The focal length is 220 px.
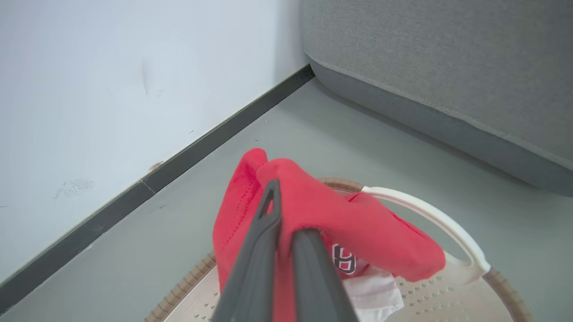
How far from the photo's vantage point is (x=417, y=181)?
383 mm

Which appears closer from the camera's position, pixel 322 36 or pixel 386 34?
pixel 386 34

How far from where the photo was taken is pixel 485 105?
273 millimetres

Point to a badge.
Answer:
(343, 259)

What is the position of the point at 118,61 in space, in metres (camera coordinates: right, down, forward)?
(-0.210, -0.117, 0.266)

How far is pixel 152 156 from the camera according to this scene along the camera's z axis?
374 millimetres

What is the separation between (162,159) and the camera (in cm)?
39.1

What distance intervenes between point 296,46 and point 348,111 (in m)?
0.189

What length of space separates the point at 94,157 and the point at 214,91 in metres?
0.209

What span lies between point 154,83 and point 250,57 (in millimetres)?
177

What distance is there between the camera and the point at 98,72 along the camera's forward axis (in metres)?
0.256

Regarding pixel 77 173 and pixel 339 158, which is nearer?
pixel 77 173

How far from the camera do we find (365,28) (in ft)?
1.059

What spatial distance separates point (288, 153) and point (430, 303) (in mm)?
312

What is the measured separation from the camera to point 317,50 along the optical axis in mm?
419

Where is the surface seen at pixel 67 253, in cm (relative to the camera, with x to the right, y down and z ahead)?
(-35.7, 16.2, 33.6)

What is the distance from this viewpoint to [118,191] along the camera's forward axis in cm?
35.8

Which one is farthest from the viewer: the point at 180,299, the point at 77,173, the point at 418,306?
the point at 77,173
